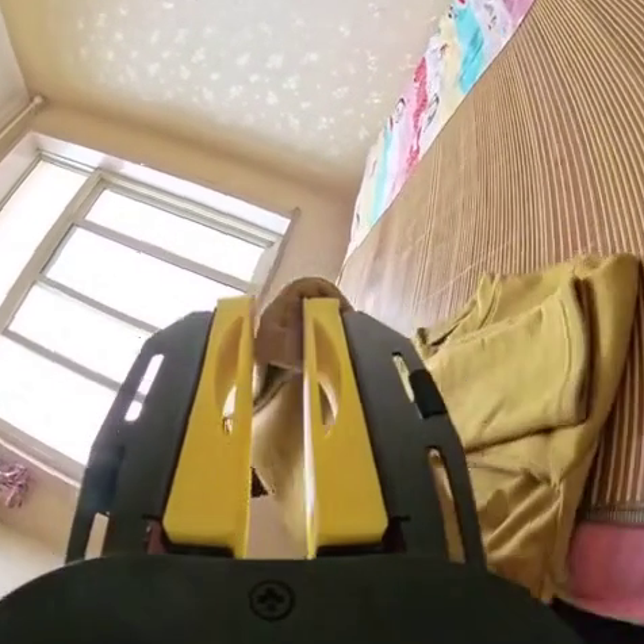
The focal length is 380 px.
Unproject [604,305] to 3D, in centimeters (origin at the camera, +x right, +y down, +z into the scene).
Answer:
(19.6, -1.0, 22.5)

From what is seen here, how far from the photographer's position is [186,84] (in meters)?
1.653

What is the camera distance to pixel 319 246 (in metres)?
1.999

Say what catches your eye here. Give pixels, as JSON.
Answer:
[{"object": "window", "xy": [81, 295]}]

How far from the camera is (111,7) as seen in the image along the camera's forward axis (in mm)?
1256

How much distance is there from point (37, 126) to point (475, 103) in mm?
2577

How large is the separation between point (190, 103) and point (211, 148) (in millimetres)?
323

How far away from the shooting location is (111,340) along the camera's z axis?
1.761 metres

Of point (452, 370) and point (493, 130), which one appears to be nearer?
point (452, 370)

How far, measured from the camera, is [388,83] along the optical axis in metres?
1.439

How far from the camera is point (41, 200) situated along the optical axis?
6.303 feet

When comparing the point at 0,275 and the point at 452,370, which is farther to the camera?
the point at 0,275

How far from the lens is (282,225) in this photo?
2095 mm

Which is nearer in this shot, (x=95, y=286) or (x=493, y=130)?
(x=493, y=130)

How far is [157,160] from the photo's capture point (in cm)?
195.5

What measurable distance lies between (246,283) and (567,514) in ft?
6.454

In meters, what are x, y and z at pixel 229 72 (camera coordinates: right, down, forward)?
(-0.419, -1.205, 1.555)

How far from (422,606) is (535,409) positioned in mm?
264
